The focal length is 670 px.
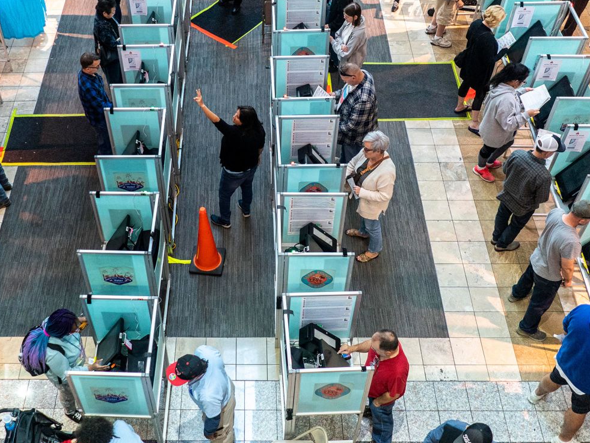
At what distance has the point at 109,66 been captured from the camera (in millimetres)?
7807

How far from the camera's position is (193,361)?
15.0 feet

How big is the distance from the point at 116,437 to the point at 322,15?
559 centimetres

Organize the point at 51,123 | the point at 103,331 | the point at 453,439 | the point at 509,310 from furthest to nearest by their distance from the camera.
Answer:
the point at 51,123, the point at 509,310, the point at 103,331, the point at 453,439

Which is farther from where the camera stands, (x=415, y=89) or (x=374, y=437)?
(x=415, y=89)

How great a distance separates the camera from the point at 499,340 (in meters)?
6.43

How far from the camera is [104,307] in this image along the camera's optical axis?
5084 mm

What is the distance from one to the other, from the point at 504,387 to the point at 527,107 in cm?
287

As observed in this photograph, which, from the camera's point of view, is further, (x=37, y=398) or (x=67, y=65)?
(x=67, y=65)

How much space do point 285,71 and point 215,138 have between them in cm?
152

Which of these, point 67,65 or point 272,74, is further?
point 67,65

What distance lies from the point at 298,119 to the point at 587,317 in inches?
114

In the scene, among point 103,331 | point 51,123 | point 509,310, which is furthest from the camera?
point 51,123

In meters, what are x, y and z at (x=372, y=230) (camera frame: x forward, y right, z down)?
(6.71, 0.75, 0.09)

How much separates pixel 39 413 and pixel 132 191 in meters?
2.05

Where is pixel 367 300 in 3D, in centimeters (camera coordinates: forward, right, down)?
(668, 69, 76)

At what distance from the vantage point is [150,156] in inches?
233

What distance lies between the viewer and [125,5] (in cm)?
1006

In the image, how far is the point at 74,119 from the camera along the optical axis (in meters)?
8.28

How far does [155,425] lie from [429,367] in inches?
98.8

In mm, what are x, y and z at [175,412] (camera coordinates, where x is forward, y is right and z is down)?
(5675, -1018, 1616)

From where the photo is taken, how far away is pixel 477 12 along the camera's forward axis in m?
9.29

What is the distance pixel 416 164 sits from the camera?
7989mm
